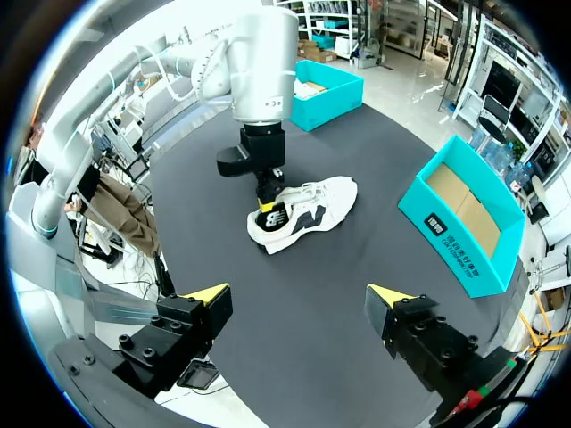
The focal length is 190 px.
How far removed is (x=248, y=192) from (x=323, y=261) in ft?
0.986

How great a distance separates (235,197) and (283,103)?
373 millimetres

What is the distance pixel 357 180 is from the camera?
0.514m

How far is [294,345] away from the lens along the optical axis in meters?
0.363

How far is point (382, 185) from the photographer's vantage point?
497 mm

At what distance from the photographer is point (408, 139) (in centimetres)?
56.1

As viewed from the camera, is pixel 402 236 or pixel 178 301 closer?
pixel 178 301

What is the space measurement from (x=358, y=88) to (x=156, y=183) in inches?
37.06

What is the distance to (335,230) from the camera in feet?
1.521

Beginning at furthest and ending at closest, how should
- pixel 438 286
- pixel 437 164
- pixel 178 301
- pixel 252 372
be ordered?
pixel 437 164
pixel 438 286
pixel 252 372
pixel 178 301

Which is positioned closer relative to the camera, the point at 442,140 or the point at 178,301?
the point at 178,301

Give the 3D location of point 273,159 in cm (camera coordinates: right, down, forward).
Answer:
(-4.4, -10.0, 29.9)

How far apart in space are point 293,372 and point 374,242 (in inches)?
14.79

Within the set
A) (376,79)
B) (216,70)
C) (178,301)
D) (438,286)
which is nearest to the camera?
(178,301)

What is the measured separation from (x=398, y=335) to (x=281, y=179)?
304mm

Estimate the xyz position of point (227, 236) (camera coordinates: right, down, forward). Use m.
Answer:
(-0.201, 0.049, 0.496)

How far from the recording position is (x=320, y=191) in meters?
0.438

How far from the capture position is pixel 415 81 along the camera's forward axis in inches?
82.81

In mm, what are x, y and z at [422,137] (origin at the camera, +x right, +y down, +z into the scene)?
(1307, -870, 1550)

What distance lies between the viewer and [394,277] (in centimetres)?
39.5

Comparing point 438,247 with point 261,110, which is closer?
point 261,110

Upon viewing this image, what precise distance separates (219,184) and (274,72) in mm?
459

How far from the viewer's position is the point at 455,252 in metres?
0.334
